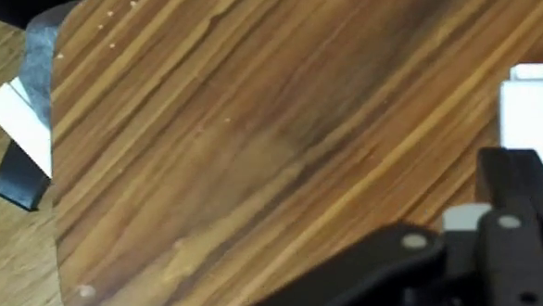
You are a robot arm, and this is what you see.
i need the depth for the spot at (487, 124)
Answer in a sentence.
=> The depth is 21.3 cm.
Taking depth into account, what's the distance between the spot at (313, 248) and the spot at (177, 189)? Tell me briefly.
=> ~4.9 cm
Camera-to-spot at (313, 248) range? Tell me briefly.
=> Roughly 22.4 cm from the viewpoint.
